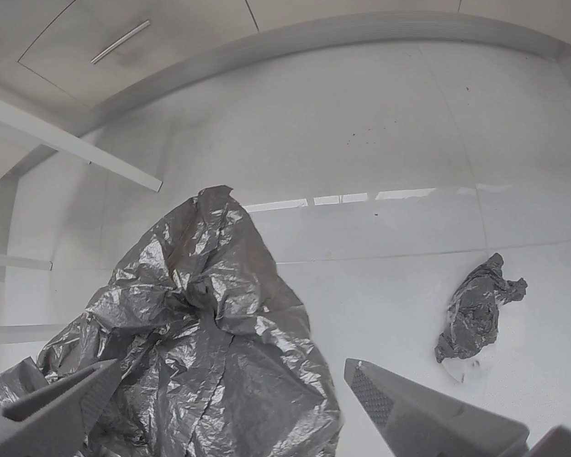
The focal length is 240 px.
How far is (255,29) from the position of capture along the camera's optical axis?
0.35 m

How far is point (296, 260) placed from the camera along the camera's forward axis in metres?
0.38

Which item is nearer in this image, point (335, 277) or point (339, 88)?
point (335, 277)

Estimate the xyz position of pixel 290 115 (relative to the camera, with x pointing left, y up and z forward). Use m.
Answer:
(-0.016, 0.217, 0.440)

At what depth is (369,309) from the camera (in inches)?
13.82

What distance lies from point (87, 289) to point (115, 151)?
38.8cm

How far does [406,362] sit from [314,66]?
1.862 feet

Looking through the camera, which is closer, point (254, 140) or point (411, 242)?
point (411, 242)

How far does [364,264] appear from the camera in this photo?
1.201ft

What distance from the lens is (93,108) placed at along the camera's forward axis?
438mm

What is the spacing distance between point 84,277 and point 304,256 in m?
0.55

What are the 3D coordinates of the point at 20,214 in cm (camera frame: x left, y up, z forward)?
(108.9, 8.8, 58.9)

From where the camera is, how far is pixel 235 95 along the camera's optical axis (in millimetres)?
476

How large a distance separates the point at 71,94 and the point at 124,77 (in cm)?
15.3

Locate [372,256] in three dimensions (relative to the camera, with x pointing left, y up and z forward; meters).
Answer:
(-0.136, -0.041, 0.366)

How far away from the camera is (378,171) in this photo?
0.39 m

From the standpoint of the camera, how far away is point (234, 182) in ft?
1.41

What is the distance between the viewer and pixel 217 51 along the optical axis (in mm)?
412

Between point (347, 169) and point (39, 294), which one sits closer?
point (347, 169)

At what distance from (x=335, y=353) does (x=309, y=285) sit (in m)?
0.12

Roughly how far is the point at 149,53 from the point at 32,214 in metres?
0.78
